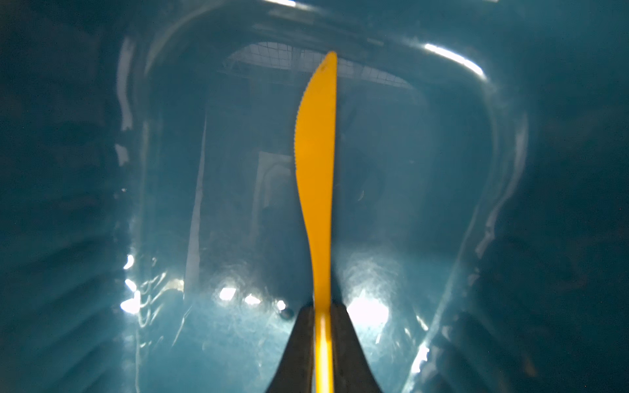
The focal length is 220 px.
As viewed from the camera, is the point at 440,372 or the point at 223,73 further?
the point at 440,372

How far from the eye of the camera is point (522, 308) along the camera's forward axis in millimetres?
69

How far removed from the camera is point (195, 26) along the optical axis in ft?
0.224

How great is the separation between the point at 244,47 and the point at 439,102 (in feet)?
0.217

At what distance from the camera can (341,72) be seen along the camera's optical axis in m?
0.073

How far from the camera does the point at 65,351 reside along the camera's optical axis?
7.9cm

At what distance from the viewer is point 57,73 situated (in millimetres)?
60

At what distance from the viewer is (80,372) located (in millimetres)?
87

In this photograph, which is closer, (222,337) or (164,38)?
(164,38)

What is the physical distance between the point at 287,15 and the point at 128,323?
0.128 meters

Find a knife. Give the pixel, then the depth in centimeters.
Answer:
[314, 153], 7.7 centimeters

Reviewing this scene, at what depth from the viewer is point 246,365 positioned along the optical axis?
0.334 feet

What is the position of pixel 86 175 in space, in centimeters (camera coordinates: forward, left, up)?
(7.2, 7.6, 0.6)

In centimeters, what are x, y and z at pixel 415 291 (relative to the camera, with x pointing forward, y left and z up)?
(9.3, -4.1, -3.8)

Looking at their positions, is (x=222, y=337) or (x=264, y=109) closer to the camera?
(x=264, y=109)

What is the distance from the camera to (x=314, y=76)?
0.072m

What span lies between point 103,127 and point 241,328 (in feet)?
0.287

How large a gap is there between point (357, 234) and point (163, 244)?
76mm
